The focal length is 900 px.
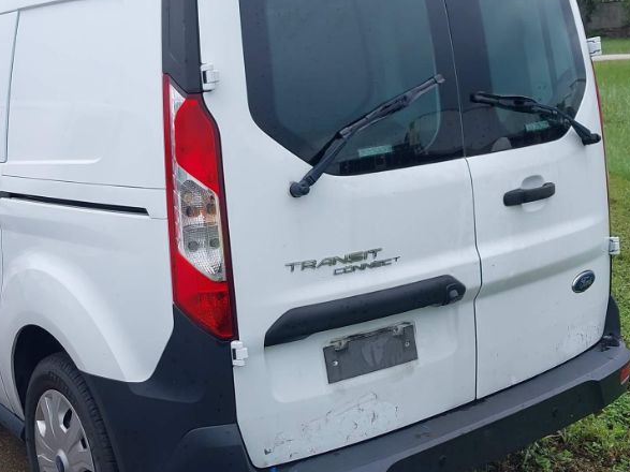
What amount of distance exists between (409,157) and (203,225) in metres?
0.73

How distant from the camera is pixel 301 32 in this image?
105 inches

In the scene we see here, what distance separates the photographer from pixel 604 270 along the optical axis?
11.6 feet

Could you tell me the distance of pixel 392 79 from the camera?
283 cm

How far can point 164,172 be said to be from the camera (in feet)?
8.31

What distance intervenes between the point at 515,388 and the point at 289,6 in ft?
5.06

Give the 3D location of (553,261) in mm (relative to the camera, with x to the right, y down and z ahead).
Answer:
(845, 89, 3244)

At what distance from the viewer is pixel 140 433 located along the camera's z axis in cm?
270

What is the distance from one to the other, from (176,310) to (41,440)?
1103mm

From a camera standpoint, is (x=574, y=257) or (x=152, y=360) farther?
(x=574, y=257)

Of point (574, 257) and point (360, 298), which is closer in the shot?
point (360, 298)

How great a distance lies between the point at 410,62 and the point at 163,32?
2.65ft

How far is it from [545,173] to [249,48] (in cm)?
123

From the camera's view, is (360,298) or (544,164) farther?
(544,164)

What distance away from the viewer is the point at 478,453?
295cm

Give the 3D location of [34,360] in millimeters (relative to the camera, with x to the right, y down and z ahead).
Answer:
(-1057, 472, 3345)

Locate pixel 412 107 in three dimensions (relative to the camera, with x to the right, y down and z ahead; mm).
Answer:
(307, -406, 2856)

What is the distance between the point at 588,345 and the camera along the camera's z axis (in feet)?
11.5

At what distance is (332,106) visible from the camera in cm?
270

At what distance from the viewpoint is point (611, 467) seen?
3.68 m

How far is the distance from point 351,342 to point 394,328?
0.55ft
